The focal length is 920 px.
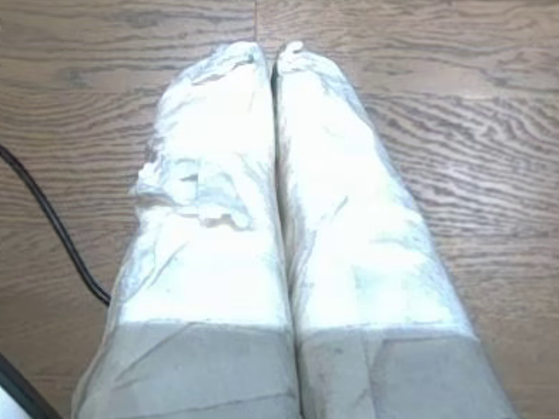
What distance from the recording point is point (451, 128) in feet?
2.843

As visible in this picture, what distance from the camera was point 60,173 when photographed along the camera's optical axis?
83.4 cm

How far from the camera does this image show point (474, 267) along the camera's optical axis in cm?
84.7

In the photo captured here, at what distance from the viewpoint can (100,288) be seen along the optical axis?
0.818 m

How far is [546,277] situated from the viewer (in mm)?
852

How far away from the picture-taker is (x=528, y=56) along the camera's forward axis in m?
0.882

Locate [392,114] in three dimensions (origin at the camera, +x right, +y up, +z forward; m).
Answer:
(0.101, 0.089, 0.860)

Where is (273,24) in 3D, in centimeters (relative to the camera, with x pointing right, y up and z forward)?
(-0.9, 17.7, 86.9)

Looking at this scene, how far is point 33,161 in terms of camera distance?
32.82 inches

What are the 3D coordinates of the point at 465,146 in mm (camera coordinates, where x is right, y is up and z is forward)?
(167, 60, 865)

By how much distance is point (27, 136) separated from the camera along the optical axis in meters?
0.837

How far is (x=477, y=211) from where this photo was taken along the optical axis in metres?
0.857
